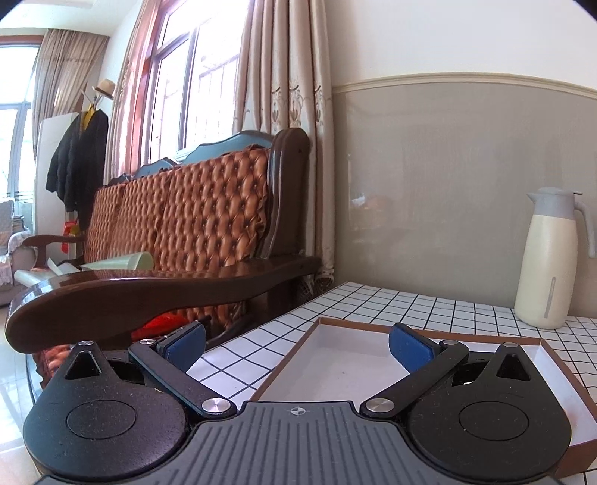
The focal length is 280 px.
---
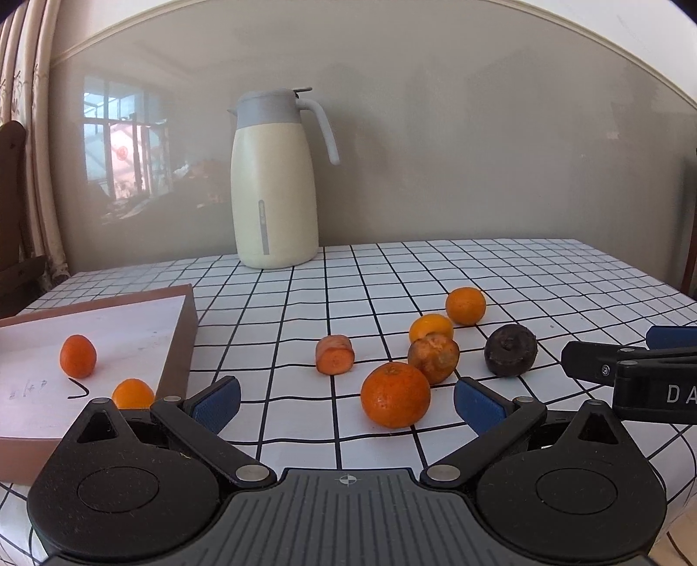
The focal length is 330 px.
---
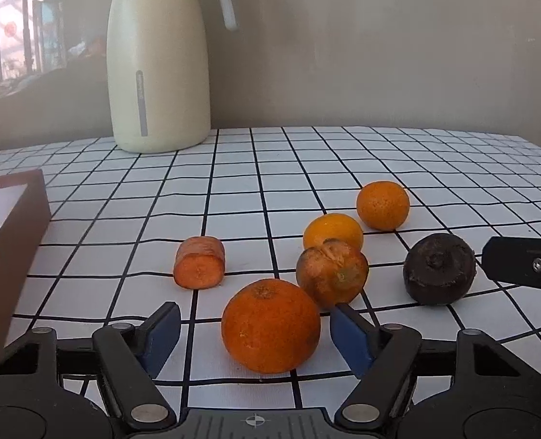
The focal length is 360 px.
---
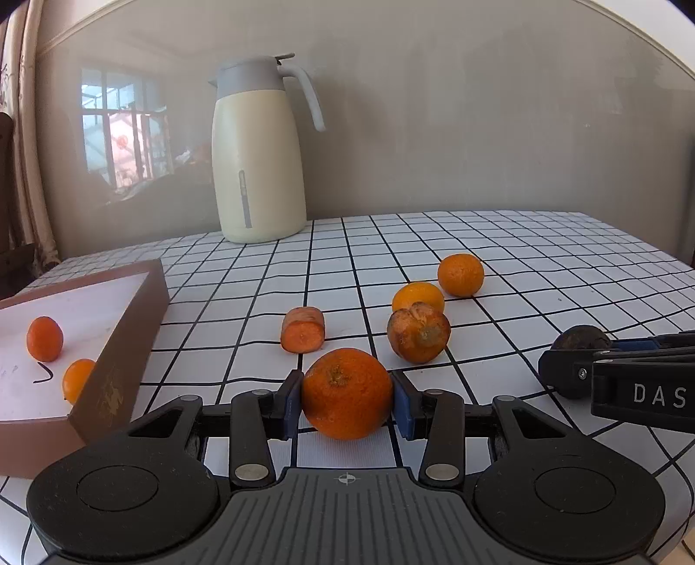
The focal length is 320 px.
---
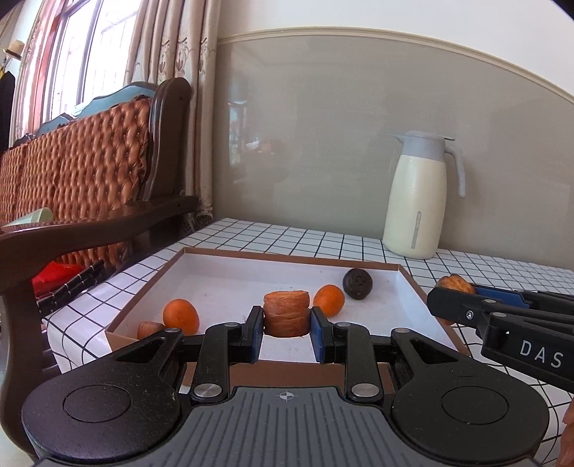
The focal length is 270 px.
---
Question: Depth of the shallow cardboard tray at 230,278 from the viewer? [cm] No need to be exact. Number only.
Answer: 39

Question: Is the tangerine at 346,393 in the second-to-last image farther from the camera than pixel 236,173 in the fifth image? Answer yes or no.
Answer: No

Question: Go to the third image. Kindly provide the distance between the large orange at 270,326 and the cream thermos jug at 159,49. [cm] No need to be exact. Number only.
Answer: 36

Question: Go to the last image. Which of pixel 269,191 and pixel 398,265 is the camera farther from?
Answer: pixel 269,191

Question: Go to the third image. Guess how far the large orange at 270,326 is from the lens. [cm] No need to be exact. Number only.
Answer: 14

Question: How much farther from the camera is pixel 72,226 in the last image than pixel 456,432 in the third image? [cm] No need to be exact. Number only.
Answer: 28

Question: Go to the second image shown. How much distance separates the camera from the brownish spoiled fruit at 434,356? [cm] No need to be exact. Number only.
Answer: 22

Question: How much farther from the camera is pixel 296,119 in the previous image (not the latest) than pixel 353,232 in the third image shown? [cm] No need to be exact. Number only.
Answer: 28

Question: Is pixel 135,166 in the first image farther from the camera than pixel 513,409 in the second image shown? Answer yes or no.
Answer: Yes

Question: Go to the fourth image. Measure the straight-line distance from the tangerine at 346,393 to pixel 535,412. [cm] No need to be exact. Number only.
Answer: 7

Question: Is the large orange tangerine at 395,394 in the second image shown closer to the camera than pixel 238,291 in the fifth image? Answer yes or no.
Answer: Yes

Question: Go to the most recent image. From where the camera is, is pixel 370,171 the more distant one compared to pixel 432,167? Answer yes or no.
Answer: Yes

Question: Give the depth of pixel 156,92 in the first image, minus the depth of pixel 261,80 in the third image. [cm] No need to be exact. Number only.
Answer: 102

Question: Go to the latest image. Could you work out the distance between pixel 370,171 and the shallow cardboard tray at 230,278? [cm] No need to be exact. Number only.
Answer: 45

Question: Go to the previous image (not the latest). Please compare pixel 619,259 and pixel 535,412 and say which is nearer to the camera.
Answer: pixel 535,412

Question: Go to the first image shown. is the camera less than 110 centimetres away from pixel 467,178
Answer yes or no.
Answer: Yes

